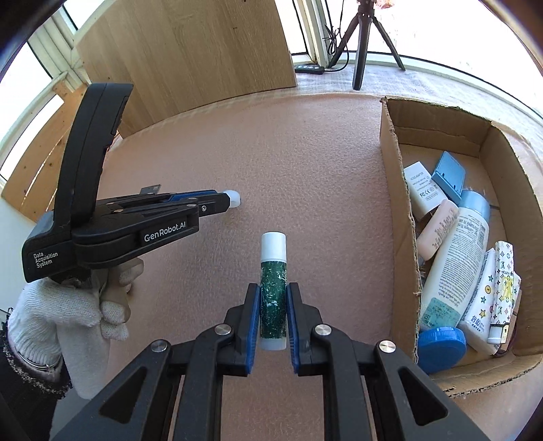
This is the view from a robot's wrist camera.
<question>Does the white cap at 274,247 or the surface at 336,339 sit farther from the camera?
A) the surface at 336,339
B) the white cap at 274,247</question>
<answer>B</answer>
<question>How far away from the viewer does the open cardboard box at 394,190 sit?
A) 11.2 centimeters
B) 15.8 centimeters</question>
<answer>B</answer>
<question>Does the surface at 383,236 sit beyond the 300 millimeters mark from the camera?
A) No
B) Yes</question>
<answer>A</answer>
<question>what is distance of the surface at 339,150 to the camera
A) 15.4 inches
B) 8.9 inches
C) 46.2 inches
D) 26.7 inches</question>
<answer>B</answer>
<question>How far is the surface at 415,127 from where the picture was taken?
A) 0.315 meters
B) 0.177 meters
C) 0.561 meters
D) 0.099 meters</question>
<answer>B</answer>
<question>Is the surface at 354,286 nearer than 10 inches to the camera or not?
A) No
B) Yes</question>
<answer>B</answer>
